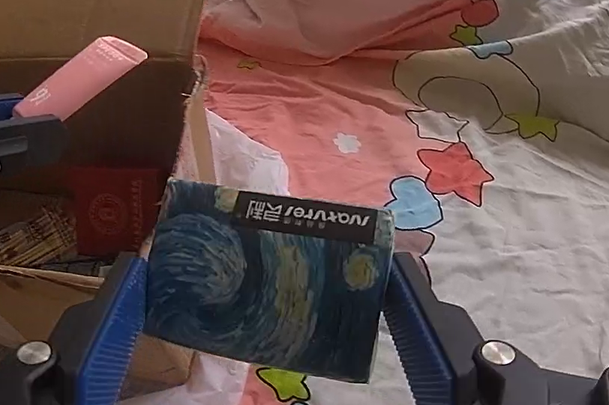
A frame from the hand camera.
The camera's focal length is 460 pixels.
Input: Which one is more distant from the lens: the blue starry-night tissue pack at <277, 281> or the box at <15, 31>?
Output: It would be the box.
Input: What does the blue starry-night tissue pack at <277, 281> measure across, in metres?
Output: The blue starry-night tissue pack at <277, 281>: about 0.044 meters.
